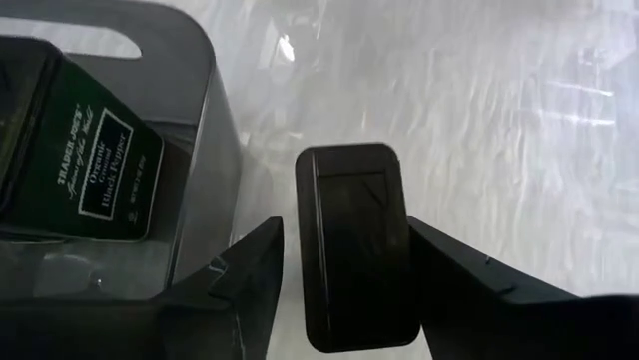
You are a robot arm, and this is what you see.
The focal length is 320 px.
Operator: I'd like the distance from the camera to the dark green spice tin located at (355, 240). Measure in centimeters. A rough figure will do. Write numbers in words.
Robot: Nine centimetres.
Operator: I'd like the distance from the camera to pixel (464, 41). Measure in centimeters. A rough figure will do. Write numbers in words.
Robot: Twenty-one centimetres.
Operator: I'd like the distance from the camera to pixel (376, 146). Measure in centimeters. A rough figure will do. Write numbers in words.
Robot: Ten centimetres.
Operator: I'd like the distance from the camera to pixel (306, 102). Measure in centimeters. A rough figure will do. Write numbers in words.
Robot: Twenty centimetres.
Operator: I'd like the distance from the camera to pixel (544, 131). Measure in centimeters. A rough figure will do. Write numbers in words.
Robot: Twenty centimetres.
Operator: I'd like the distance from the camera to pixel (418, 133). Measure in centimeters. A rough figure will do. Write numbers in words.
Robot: Nineteen centimetres.
